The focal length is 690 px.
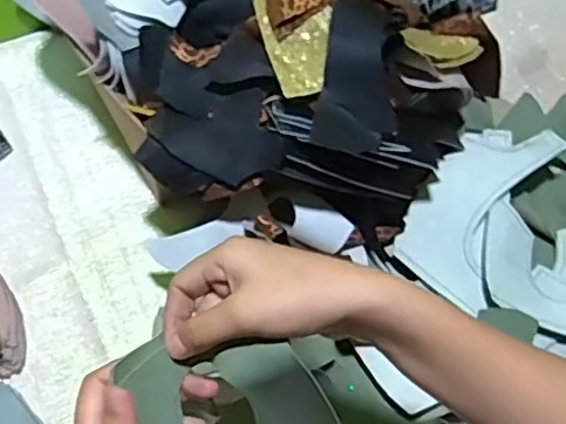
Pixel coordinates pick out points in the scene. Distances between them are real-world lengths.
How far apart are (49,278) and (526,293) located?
0.414 m

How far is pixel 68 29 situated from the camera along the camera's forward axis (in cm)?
58.3

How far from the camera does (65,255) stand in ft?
2.037

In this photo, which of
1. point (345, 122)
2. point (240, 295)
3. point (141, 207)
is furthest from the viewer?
point (141, 207)

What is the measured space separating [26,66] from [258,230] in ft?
1.080

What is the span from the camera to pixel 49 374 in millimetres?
572

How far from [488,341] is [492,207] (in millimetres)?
249

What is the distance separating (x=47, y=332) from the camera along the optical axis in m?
0.587

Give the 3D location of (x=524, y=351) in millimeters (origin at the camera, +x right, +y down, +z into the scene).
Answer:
(125, 73, 351)

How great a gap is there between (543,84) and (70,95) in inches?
18.89

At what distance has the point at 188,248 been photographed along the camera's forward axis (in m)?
0.568

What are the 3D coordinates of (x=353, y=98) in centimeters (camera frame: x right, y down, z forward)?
(5.2, -8.3, 52.0)

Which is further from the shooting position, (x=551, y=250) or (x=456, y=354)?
(x=551, y=250)

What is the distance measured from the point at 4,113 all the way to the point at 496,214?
0.475 m

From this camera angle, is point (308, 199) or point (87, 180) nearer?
point (308, 199)

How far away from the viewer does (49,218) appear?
0.638 m

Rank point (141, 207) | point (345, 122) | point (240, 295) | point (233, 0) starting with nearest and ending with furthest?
point (240, 295) → point (345, 122) → point (233, 0) → point (141, 207)

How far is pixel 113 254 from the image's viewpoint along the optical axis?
0.624 m

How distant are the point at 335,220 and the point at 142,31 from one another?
22.3cm

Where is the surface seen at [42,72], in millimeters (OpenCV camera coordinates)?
(-241, -139, 710)

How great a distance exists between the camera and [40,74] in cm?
70.8

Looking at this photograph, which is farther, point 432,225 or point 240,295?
point 432,225

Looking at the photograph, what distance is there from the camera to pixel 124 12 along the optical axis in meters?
0.565
